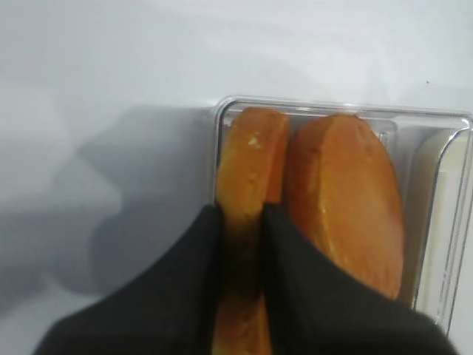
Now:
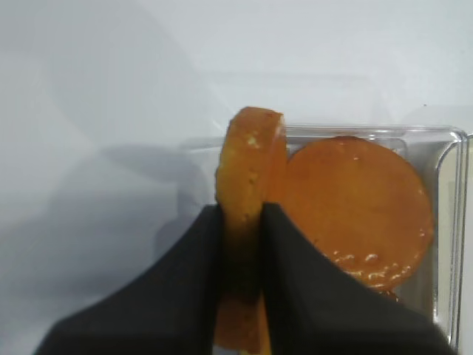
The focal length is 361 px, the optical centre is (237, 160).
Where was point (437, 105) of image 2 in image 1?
[436, 85]
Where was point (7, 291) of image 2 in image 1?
out of view
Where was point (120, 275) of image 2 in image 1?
[28, 277]
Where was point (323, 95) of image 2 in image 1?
[316, 57]
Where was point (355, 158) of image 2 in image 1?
[358, 142]
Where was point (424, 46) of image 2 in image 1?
[433, 13]
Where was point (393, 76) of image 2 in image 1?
[396, 44]
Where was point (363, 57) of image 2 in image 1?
[368, 15]
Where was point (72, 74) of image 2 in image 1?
out of view
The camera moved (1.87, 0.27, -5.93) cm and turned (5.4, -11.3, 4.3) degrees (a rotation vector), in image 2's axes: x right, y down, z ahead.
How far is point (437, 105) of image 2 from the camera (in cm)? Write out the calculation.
Match in image 1: (436, 85)
Lens distortion: small
With the camera's turn undone = (436, 85) rotated by (-5.4, 11.3, -4.3) degrees = (530, 93)
Parallax in x = 530 − 437 = 93 px
Pixels from centre = 530 − 237 = 293 px
Depth = (focal length × move right − pixels from centre × move ahead) ÷ parallax = (361 × 1.87 − 293 × (-5.93)) ÷ 93 = (675.07 − (-1737.49)) ÷ 93 = 2412.56 ÷ 93 = 25.9 cm
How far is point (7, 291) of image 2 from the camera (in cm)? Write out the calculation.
Match in image 1: out of view, so can't triangulate
Estimated depth ≈ 24.2 cm
